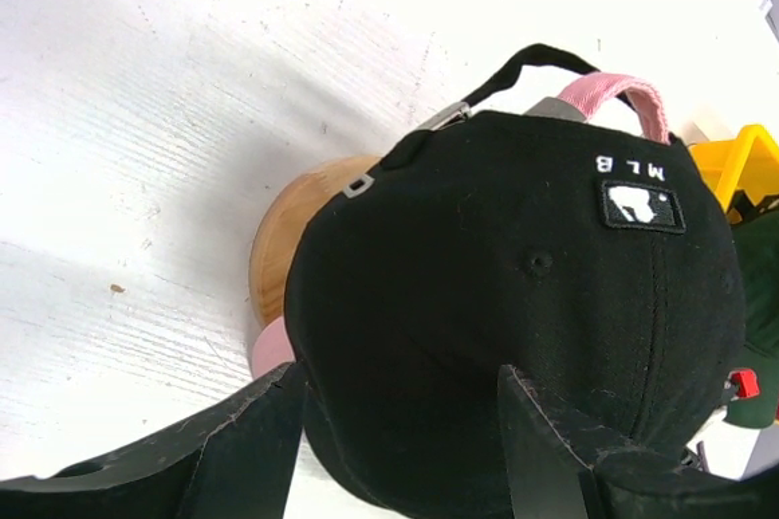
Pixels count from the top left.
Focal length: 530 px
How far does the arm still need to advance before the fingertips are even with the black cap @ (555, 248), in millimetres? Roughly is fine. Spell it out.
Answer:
Thirty millimetres
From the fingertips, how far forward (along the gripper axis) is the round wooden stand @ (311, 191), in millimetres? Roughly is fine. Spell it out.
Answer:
One hundred seventy-three millimetres
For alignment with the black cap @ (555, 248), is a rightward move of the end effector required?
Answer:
Yes
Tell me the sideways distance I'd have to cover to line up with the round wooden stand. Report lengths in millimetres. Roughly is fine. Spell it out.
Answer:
Left: fifty-nine millimetres
